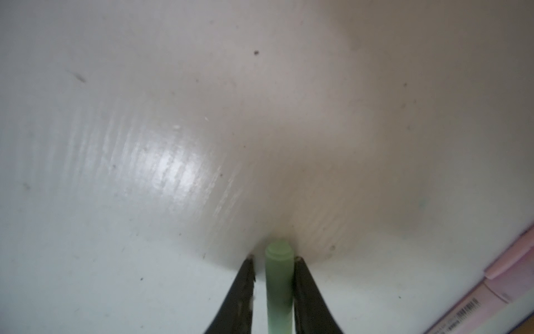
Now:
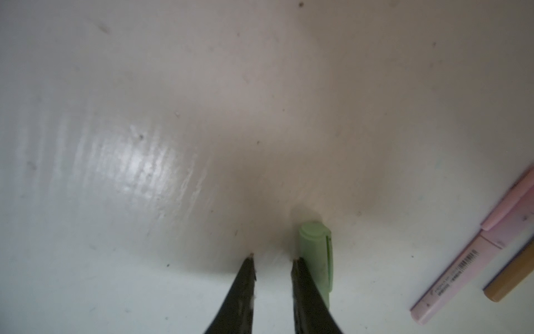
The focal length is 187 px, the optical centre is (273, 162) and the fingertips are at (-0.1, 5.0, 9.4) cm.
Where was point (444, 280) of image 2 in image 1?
[440, 327]
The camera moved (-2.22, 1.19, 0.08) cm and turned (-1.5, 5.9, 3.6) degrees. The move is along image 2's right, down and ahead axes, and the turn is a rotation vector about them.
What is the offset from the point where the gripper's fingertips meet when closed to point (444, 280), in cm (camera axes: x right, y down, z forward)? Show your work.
Match in image 1: (440, 327)
Lens distortion: small
With the camera's turn undone = (440, 327) rotated by (1.5, -5.9, -3.6) degrees = (414, 297)
Shift in x = 414 - 444 = -30 px
Pixels from centre = 414 - 273 = 141 px
Depth = (focal length * move right - pixels from centre * move ahead) / shift = (187 * (-2.22) - 141 * 0.08) / (-30) = (-415.14 - 11.28) / (-30) = -426.42 / (-30) = 14.2 cm
Right of the camera: about 12.9 cm
Down from the camera: about 8.4 cm
From the fingertips = (right, down, depth) - fingertips = (12.9, 8.4, 14.2) - (-0.1, 5.0, 9.4) = (13.0, 3.4, 4.8) cm
Between the fingers? no
